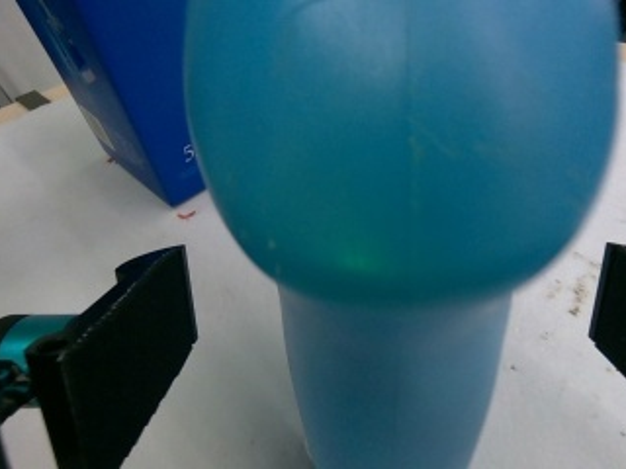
The spot at (x=613, y=192) is how far from the camera? Roughly is fine. Answer: 24 cm
Could you tell me how far apart the spot at (x=12, y=421) and the spot at (x=501, y=399) really are? Roughly is fine. Answer: 20 cm
i need the depth for the spot at (x=61, y=100)
Roughly is fine. Answer: 40 cm
How much distance separates the camera from the spot at (x=141, y=65)? Roughly is fine. Answer: 22 cm
Looking at this photo, what's the depth of the spot at (x=12, y=421)? Roughly is fine. Answer: 19 cm
The spot at (x=214, y=290) vs the spot at (x=294, y=444): is the first one farther from the camera? Answer yes or no. Answer: Yes
depth of the spot at (x=501, y=399)
Roughly is fine. Answer: 17 cm
Say how far the spot at (x=294, y=444) is from the spot at (x=141, y=65). Roughly is fine. Answer: 19 cm
